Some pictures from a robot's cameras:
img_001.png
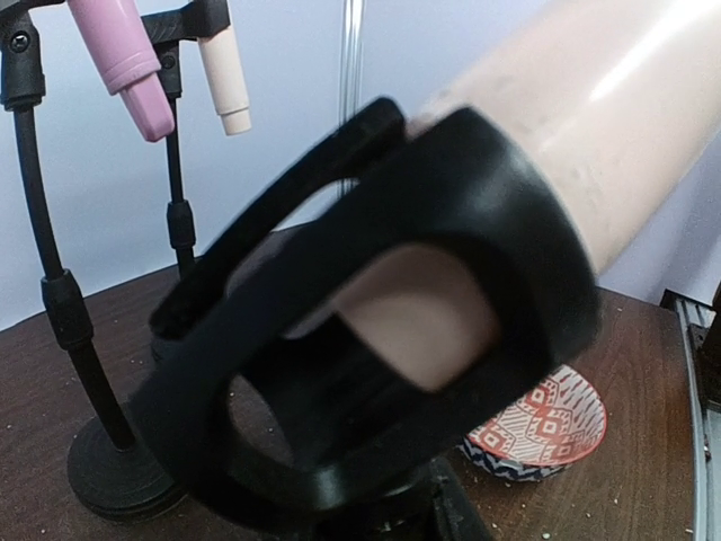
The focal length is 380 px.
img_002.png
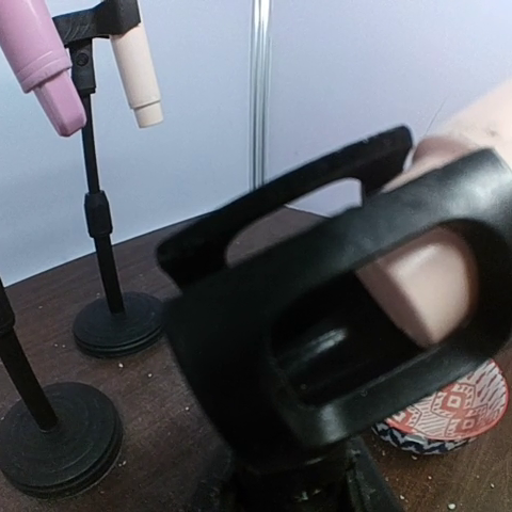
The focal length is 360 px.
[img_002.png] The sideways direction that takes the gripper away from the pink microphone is right.
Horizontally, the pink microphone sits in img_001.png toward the left.
